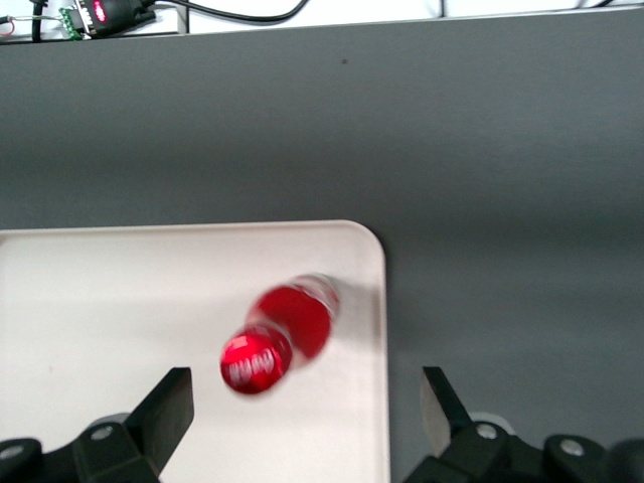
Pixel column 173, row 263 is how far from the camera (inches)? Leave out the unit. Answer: 13.9
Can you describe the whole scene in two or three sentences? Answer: A white tray with rounded corners rests on a dark grey surface, and a slightly blurred bottle with a red cap and red label is on it. Two black gripper fingers reach in from the bottom edge. Along the top edge are black cables and a small electronic device with a glowing red light against a white background.
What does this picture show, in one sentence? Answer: A small bottle with a red cap and red label sits on a white tray on a dark grey surface, with black gripper jaws in the foreground.
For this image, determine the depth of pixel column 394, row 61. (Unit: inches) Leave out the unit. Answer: 13.7
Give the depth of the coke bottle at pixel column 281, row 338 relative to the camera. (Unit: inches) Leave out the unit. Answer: 7.8
